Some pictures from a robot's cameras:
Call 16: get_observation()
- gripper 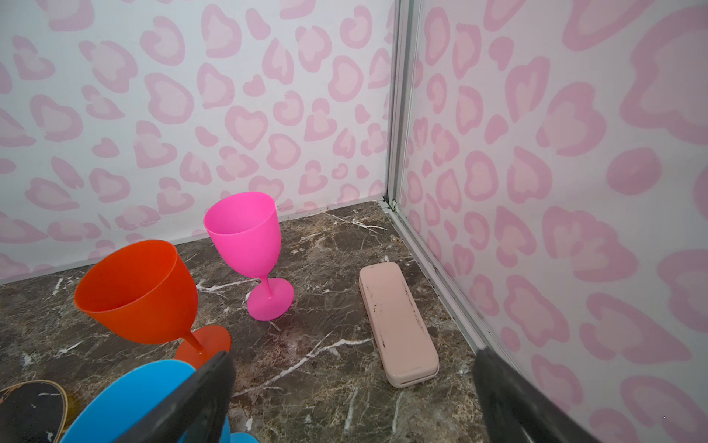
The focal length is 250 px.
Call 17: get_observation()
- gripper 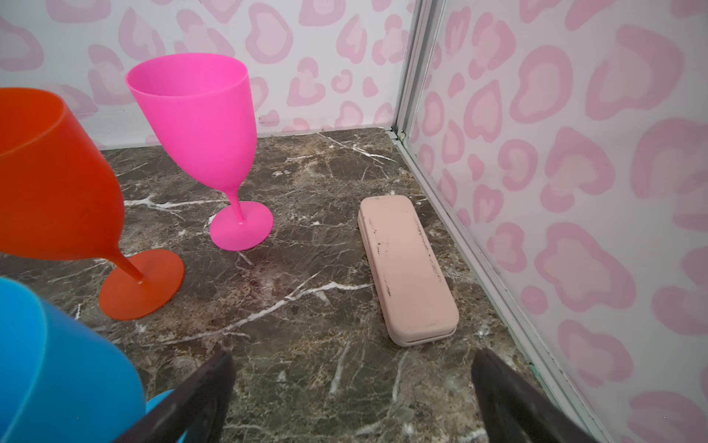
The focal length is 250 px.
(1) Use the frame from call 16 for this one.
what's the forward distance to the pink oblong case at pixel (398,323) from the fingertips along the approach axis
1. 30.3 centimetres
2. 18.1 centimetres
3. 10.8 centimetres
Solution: 2
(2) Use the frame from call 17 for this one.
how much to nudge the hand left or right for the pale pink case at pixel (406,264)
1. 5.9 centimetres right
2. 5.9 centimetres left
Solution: 1
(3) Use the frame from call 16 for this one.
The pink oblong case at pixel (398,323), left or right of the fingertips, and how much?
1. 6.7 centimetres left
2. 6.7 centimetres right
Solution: 2
